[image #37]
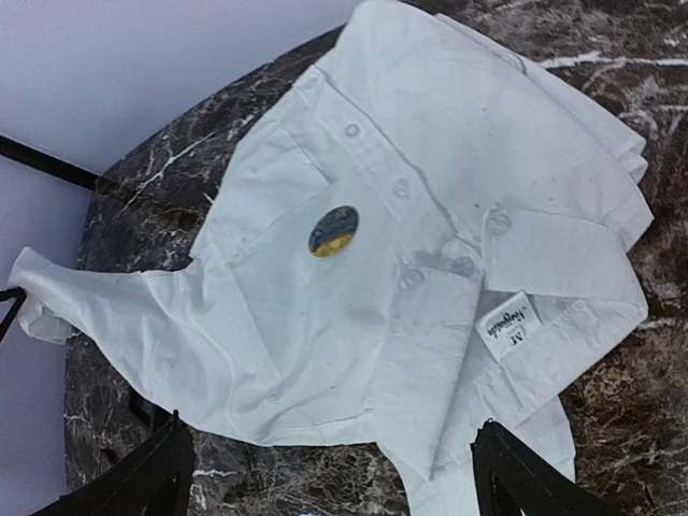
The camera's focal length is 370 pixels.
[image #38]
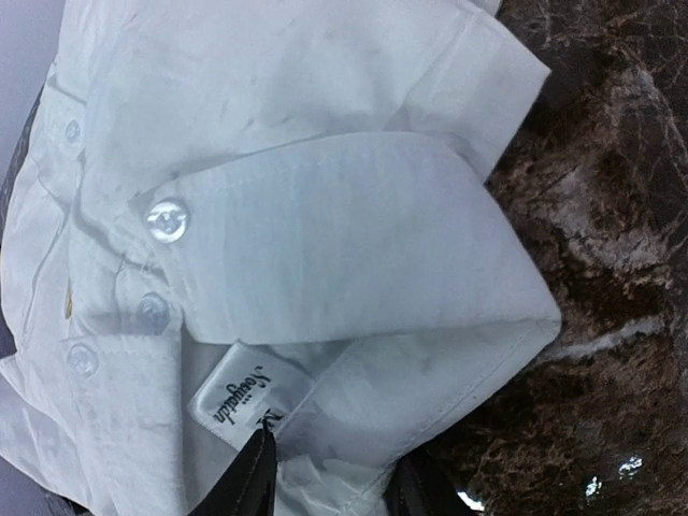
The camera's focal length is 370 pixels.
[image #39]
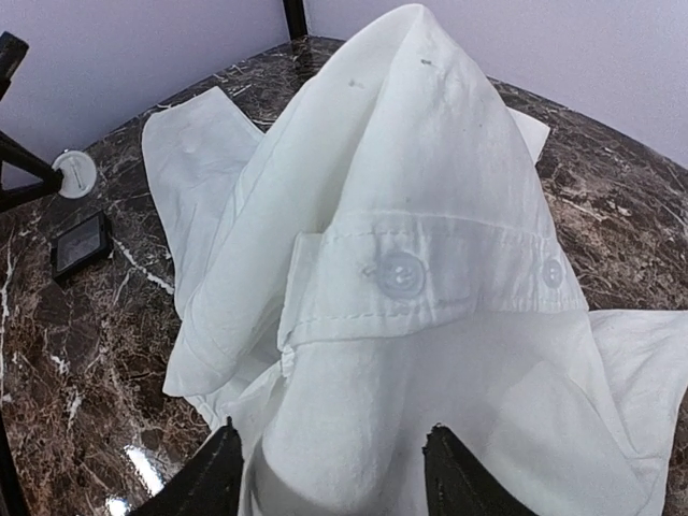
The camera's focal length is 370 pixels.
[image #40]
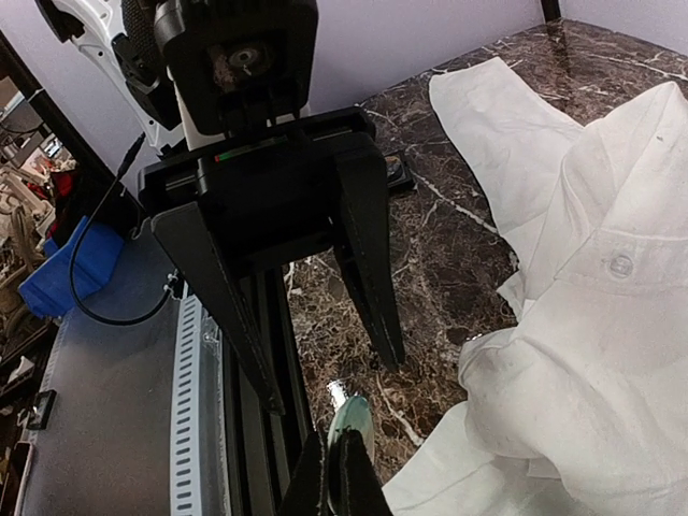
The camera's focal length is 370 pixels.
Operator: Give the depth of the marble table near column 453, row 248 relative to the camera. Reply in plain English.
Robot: It's 0.318 metres away.
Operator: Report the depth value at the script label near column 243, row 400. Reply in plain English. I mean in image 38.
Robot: Approximately 0.090 metres.
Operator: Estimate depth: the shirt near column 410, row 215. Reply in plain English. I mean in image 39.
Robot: 0.089 metres from the camera.
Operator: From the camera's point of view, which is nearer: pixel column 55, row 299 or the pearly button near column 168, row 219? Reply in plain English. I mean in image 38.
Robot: The nearer one is the pearly button near column 168, row 219.
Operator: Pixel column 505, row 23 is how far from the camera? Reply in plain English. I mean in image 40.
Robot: Close to 0.585 metres.
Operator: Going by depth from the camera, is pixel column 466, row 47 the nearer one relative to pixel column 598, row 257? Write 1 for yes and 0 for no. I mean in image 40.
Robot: 0
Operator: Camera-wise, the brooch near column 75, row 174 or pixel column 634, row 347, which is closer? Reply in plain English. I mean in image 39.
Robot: Pretty sure it's pixel column 634, row 347.
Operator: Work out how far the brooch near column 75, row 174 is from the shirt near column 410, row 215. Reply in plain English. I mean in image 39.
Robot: 0.286 metres
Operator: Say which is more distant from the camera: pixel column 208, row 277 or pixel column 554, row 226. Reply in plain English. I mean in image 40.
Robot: Pixel column 554, row 226 lies farther out.
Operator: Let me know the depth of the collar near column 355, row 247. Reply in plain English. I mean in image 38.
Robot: About 0.078 metres from the camera.
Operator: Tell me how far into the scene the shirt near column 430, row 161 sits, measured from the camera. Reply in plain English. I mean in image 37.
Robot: That's 0.219 metres.
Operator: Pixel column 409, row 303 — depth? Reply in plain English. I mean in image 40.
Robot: That's 0.303 metres.
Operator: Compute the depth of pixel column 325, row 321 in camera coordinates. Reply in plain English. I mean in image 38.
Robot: Roughly 0.082 metres from the viewpoint.
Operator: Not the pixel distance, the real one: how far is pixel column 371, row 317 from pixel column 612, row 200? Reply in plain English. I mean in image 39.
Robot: Straight line: 0.338 metres.
